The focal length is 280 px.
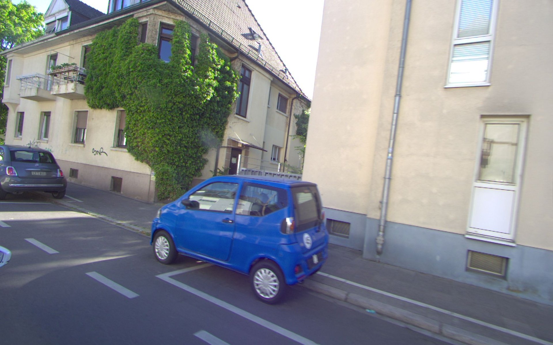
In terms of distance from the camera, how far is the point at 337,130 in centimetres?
732

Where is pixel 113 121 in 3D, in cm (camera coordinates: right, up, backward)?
(-690, 237, -1192)

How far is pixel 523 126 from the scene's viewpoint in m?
5.10

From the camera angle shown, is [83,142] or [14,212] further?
[83,142]

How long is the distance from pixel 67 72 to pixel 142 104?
211 inches

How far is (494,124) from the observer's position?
210 inches

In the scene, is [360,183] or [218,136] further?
[218,136]

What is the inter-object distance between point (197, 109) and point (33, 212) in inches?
245

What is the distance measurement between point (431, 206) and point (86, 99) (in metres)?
14.7

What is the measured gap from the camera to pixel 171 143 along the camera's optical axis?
10.7 metres

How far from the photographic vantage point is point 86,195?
10.4 metres

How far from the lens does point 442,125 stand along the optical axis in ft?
18.2

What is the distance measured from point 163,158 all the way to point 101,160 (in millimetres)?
3830

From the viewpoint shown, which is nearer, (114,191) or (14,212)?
(14,212)

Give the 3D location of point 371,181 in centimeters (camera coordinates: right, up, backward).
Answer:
(210, -4, -635)

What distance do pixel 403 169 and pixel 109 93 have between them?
1094cm

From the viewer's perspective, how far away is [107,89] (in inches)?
437

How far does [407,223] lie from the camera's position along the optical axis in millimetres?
5808

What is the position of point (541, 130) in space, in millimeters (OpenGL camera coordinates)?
(4451, 808, -4798)

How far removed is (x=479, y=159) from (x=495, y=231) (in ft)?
4.30

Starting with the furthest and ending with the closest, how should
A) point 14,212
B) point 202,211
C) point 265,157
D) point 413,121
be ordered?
point 265,157 > point 14,212 > point 413,121 > point 202,211

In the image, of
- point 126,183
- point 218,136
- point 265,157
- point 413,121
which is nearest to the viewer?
point 413,121

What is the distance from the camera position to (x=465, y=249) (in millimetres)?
5281
